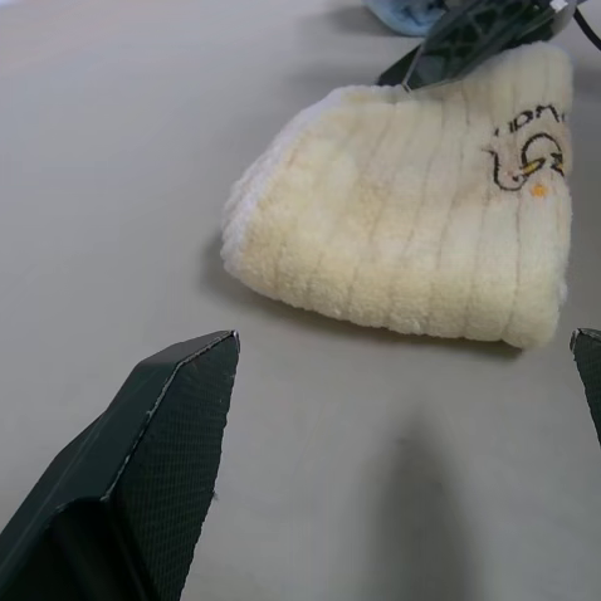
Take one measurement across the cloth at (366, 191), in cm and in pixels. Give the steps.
Physical size ≈ 12.5 cm
Edges: (232, 189), (569, 196)
Size in the image = √((569 − 232)² + (196 − 189)²) = 337 px
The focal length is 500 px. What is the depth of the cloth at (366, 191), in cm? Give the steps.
Depth = focal length × physical size ÷ size in the image = 500 × 12.5 ÷ 337 = 18.5 cm
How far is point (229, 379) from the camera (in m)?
0.098
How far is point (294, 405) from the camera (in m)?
0.147
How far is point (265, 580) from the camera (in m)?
0.110
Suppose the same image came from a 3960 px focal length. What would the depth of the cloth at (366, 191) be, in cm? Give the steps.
Depth = focal length × physical size ÷ size in the image = 3960 × 12.5 ÷ 337 = 146.9 cm
